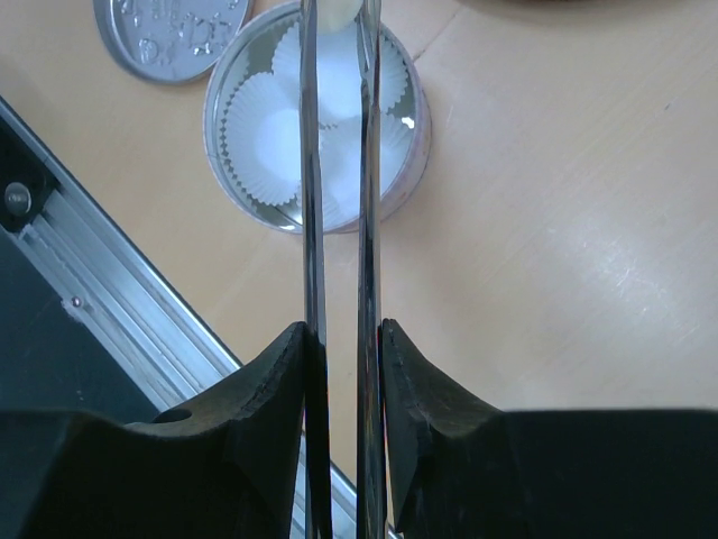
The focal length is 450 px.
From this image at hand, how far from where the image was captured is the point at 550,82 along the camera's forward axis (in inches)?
10.76

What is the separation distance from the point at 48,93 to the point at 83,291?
0.567 feet

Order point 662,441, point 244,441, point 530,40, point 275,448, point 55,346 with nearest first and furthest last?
point 662,441 < point 244,441 < point 275,448 < point 530,40 < point 55,346

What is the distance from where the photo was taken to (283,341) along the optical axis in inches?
4.71

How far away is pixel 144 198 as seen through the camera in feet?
1.192

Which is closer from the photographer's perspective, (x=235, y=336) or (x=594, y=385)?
(x=594, y=385)

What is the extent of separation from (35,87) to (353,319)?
0.344m

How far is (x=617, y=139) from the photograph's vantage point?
0.267m

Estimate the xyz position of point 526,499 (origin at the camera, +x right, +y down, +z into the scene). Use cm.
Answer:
(1.1, 1.5, 3.0)

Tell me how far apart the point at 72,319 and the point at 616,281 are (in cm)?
43.6

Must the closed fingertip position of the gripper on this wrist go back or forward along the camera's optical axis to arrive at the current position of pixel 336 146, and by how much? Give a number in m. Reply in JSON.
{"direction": "forward", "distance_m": 0.137}

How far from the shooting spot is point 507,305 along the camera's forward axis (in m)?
0.296

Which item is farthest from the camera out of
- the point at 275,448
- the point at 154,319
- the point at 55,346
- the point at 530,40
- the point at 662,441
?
the point at 55,346

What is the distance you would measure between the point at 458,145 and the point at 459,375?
6.18 inches

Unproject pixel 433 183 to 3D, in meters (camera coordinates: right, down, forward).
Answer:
(0.049, -0.060, 0.300)

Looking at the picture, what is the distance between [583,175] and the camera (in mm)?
274

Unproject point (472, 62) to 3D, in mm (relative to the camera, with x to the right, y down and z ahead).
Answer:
(72, -136, 285)

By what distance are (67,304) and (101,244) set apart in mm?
68

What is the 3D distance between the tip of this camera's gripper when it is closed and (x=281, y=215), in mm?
158

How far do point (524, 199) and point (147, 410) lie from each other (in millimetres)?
350

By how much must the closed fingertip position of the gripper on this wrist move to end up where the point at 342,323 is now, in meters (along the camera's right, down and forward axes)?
(-0.008, 0.018, 0.179)

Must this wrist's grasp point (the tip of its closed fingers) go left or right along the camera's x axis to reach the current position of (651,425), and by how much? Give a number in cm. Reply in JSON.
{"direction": "right", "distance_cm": 2.7}

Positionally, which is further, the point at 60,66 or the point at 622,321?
the point at 60,66

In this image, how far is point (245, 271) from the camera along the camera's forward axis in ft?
1.132

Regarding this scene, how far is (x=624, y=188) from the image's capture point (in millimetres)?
269

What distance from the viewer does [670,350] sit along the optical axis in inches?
10.70
